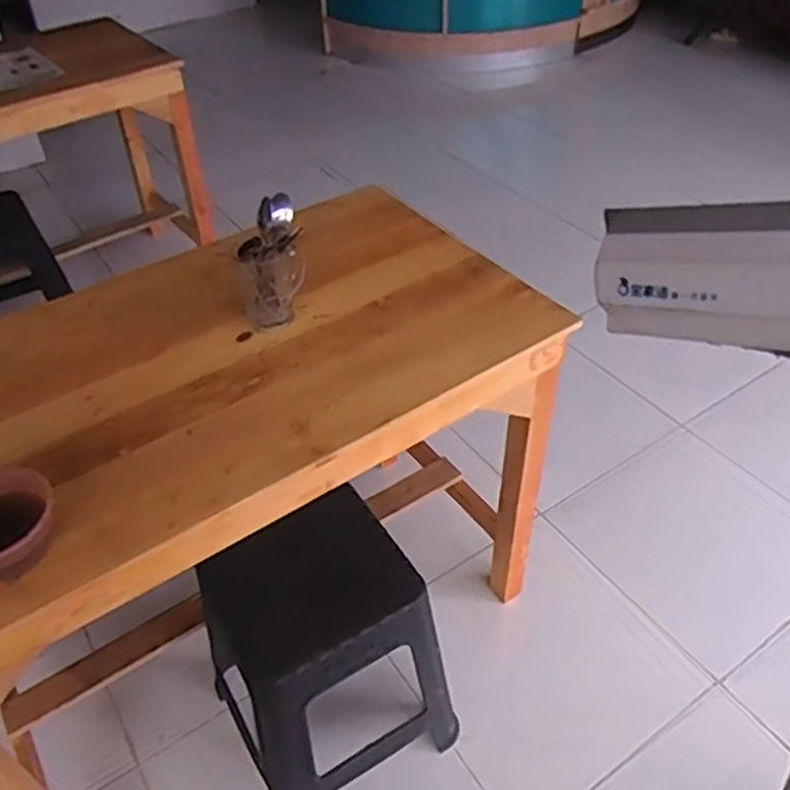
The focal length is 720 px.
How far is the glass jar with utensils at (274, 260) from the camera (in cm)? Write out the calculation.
Endpoints: (264, 197), (277, 326)
Real size ≈ 18.9 cm
Apparent size = √((277 - 264)² + (326 - 197)²) = 130 px
Distance from the camera = focal length × real size / apparent size = 720 × 18.9 / 130 = 104.7 cm
